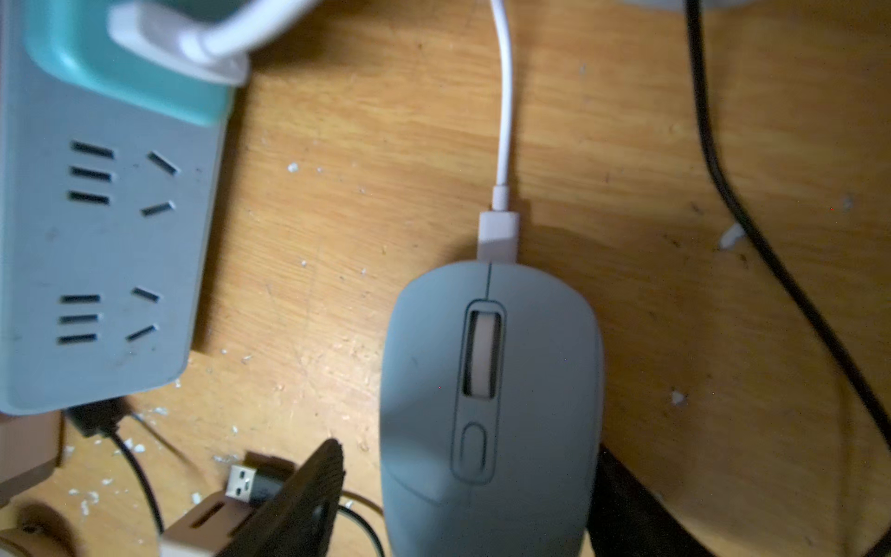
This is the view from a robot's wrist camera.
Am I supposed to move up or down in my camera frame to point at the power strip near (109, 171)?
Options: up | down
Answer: up
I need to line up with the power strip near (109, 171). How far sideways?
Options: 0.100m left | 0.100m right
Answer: 0.100m left
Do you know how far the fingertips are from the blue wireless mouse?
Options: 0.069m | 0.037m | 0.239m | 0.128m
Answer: 0.037m
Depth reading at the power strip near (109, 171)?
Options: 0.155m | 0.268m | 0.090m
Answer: 0.090m
